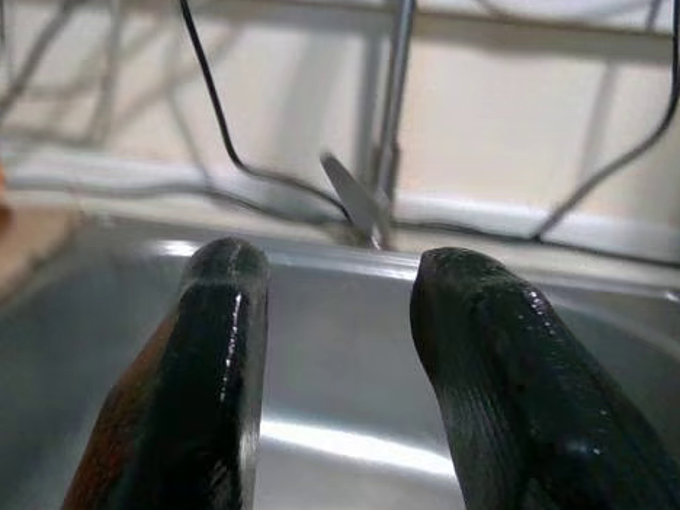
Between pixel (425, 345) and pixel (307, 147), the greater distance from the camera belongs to pixel (307, 147).
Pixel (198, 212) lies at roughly 522 mm from the camera.
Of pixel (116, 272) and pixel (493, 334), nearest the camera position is pixel (493, 334).
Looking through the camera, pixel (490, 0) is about 451 mm away.
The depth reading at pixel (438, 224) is 533 mm.
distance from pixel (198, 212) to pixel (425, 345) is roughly 450 mm
